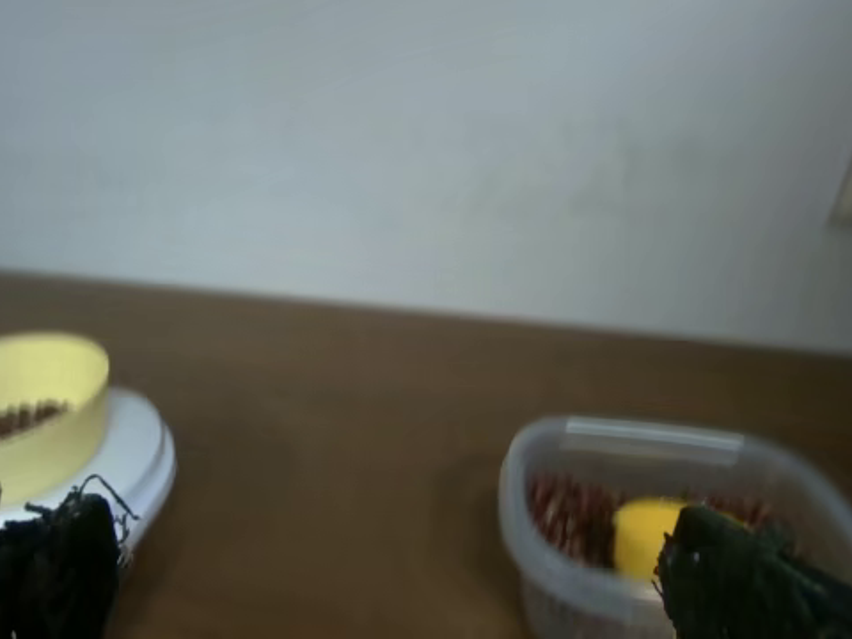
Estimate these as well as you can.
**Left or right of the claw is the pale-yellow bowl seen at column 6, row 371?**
Left

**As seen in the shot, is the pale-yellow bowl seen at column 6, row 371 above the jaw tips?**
Yes

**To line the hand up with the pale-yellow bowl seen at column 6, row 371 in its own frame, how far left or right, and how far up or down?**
Left 9.8 in, down 4.3 in

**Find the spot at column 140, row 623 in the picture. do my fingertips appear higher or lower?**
Higher

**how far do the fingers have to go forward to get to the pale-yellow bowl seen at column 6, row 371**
~9.4 in

